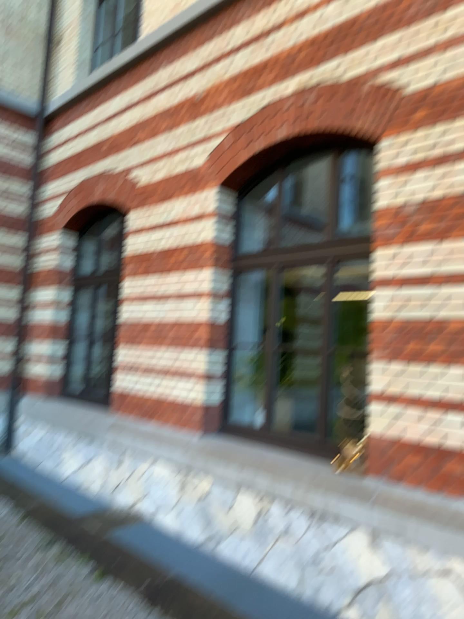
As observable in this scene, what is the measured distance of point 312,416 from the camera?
4.20 m

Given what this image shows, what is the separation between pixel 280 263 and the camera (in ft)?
15.0

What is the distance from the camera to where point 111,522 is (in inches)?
171

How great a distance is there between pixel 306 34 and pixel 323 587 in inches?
166

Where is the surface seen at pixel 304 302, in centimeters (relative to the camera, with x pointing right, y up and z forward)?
(61, 0, 425)

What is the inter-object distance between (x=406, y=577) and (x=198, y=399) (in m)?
2.34

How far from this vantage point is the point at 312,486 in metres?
3.66

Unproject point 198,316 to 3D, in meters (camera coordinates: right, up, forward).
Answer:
(-0.32, -0.13, 4.89)

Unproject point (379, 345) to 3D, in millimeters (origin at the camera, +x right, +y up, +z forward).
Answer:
(999, -290, 3422)

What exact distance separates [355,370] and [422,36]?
240 centimetres

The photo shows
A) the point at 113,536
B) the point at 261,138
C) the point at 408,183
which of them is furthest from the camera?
the point at 261,138

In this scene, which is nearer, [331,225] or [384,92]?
[384,92]

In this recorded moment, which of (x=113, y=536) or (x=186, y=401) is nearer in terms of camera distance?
(x=113, y=536)

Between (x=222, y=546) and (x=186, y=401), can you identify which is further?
(x=186, y=401)

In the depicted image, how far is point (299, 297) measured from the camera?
4.32 m

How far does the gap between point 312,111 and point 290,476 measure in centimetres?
290

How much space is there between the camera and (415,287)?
3324mm

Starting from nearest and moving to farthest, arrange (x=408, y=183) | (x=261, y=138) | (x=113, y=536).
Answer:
(x=408, y=183) < (x=113, y=536) < (x=261, y=138)

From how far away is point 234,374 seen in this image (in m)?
4.78

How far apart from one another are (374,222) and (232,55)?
8.08 ft

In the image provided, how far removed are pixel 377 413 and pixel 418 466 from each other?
0.42 m

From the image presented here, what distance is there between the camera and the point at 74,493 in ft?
15.4

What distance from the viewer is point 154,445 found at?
4.93m
